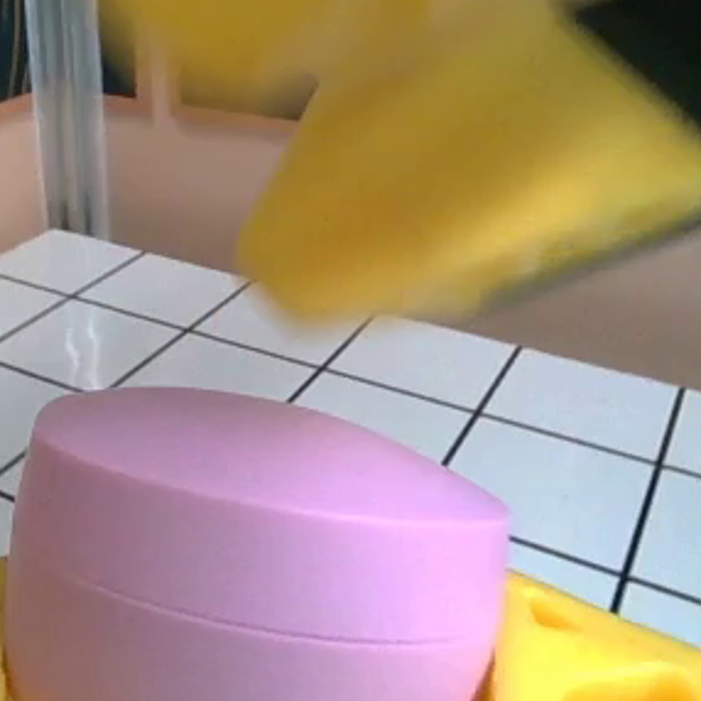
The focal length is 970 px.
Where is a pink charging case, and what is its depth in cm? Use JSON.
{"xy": [256, 599], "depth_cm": 6.3}
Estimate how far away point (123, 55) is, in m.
0.794
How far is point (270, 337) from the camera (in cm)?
65.2
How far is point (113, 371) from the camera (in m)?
0.612
